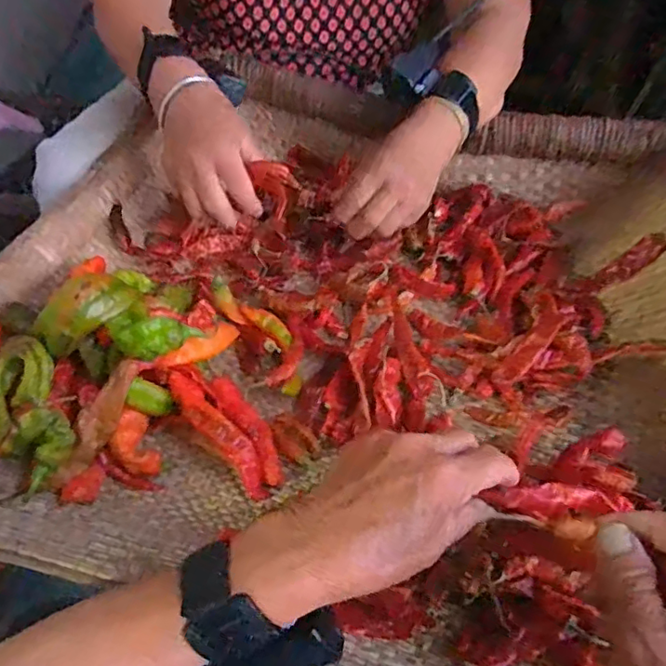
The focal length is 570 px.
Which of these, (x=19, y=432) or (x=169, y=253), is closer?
(x=19, y=432)

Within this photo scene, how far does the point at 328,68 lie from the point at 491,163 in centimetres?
23.6

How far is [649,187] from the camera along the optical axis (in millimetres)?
623

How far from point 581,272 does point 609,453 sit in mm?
269

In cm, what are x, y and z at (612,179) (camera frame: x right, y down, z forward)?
(30.4, -16.0, 66.2)

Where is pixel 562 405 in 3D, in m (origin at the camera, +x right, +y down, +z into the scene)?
(0.202, 0.068, 0.507)

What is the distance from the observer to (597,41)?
46.37 inches

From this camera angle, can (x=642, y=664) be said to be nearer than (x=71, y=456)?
Yes

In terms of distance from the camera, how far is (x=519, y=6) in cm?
68.4

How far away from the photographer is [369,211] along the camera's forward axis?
0.556 m

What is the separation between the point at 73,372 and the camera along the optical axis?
0.474 meters

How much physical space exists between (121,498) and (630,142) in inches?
24.23

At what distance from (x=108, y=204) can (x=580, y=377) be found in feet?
1.579

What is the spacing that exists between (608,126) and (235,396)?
1.592 ft

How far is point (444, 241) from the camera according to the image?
0.641 metres

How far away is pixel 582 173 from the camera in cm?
67.4

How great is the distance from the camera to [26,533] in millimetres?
386

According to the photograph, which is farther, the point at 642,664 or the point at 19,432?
the point at 19,432

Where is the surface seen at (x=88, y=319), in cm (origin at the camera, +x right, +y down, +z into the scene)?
(-17.5, -0.6, 40.7)

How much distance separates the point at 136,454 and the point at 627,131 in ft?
1.927

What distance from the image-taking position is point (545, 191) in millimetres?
699

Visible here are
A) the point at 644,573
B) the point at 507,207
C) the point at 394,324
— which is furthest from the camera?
the point at 507,207

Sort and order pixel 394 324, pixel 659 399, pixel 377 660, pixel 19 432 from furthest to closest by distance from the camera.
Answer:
pixel 394 324 > pixel 659 399 > pixel 19 432 > pixel 377 660
